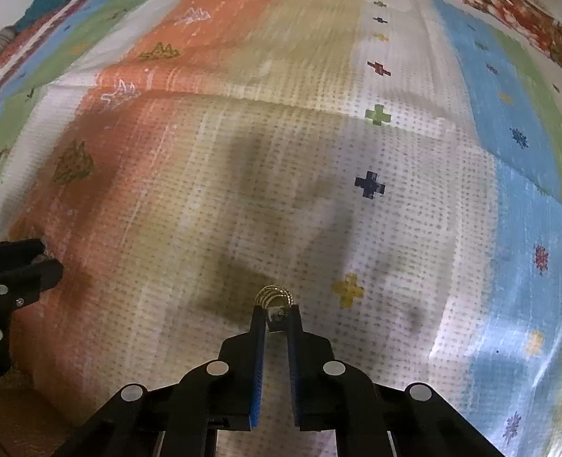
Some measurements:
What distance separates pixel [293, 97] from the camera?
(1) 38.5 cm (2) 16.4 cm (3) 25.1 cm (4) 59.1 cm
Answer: (2) 16.4 cm
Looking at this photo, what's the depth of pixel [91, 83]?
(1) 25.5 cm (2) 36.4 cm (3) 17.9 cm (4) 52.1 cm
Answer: (3) 17.9 cm
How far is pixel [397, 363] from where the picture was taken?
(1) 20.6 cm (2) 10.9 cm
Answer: (2) 10.9 cm
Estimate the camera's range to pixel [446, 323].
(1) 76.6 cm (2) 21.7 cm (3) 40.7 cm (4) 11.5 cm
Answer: (4) 11.5 cm
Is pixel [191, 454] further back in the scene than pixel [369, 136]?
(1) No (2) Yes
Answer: (1) No
